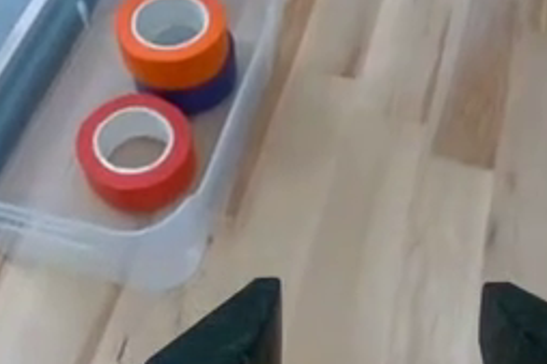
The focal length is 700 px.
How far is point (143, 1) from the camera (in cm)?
39.5
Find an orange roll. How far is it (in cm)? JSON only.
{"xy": [171, 18], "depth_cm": 40.5}
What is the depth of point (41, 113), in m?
0.416
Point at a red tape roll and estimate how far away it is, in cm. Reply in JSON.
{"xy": [136, 115], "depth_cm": 39.0}
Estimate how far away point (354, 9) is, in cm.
47.3
